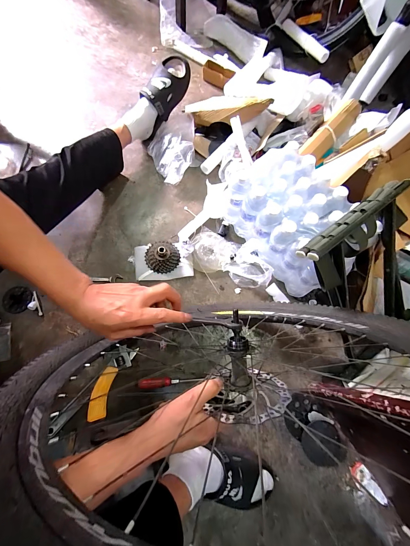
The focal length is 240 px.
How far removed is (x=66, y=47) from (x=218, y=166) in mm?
1003

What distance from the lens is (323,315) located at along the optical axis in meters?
0.56

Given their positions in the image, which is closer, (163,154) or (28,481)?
(28,481)

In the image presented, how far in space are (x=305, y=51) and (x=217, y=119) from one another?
0.59 metres

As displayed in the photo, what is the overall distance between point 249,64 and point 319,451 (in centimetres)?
140.7

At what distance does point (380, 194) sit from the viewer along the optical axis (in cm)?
54.5

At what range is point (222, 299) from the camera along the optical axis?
0.74 meters

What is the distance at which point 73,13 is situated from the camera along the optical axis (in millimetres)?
1125

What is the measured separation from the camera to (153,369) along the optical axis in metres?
0.67

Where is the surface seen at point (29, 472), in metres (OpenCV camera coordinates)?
(-0.142, 0.161, 0.196)

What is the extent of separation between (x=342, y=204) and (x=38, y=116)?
1.77 metres

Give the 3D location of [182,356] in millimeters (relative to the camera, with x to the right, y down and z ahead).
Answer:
(-62, 236, 684)

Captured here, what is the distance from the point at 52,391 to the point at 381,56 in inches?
53.56

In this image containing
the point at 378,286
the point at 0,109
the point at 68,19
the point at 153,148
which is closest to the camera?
the point at 378,286

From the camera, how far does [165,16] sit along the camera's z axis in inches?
40.72

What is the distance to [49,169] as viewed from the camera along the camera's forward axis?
609mm

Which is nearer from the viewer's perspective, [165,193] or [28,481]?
[28,481]

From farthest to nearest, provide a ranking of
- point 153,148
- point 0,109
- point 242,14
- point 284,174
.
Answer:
point 0,109
point 242,14
point 153,148
point 284,174

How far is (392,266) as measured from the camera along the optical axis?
2.085 feet

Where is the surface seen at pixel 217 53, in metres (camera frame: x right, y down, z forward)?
(0.054, -0.988, 1.093)

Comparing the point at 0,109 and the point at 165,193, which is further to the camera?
the point at 0,109

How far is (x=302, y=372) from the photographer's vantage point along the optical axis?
691 mm

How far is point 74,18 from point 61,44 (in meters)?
0.13
